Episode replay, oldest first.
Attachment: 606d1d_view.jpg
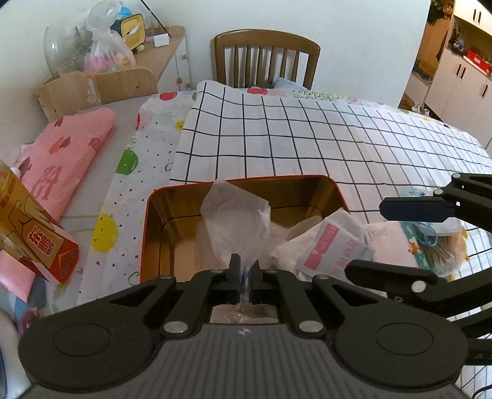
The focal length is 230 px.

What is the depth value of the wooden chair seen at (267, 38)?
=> 30.7 inches.
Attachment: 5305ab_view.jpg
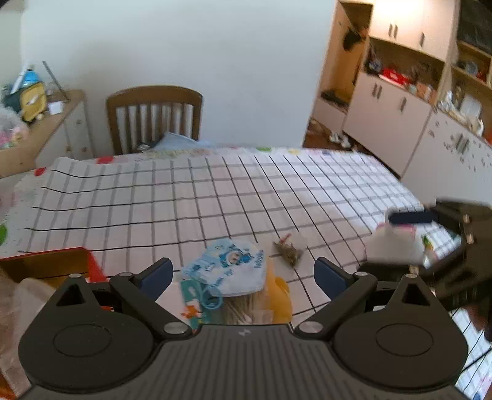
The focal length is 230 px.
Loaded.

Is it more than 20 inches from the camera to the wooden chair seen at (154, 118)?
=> Yes.
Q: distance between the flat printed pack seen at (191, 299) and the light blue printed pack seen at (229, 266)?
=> 2.4 inches.
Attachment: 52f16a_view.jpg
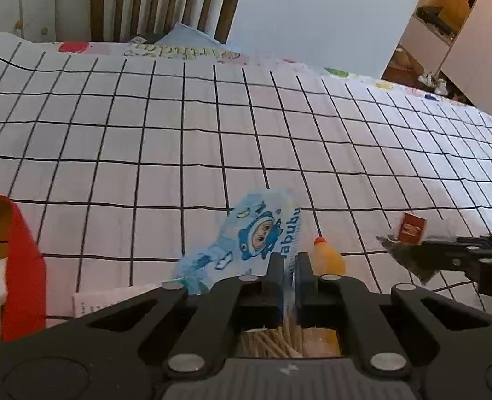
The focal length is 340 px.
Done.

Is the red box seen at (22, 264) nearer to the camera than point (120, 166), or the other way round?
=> The red box seen at (22, 264).
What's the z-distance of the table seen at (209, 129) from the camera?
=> 13.5 inches.
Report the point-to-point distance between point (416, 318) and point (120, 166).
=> 10.6 inches.
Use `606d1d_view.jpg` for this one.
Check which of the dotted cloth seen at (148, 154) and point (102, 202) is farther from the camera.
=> The dotted cloth seen at (148, 154).
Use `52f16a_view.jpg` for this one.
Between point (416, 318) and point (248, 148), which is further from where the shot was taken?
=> Point (248, 148).
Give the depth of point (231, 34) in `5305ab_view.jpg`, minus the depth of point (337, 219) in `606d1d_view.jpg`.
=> 27.0 inches.
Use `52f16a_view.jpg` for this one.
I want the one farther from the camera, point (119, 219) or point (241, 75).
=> Point (241, 75).
